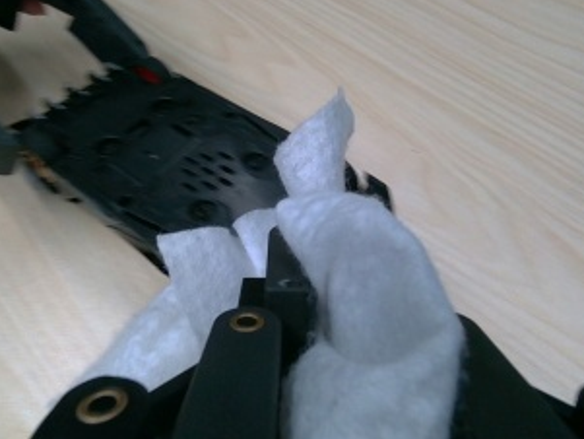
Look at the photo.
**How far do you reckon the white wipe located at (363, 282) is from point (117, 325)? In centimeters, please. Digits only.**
11.0

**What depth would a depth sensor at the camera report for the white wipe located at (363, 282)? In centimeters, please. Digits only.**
7.6

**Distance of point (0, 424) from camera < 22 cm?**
yes

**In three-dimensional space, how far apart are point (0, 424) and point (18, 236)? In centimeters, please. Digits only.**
7.4

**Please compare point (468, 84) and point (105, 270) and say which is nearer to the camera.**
point (105, 270)

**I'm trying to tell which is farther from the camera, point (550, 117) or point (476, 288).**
point (550, 117)

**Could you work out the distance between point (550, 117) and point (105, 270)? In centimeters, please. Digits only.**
20.6

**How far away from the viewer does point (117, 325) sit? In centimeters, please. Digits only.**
15.0

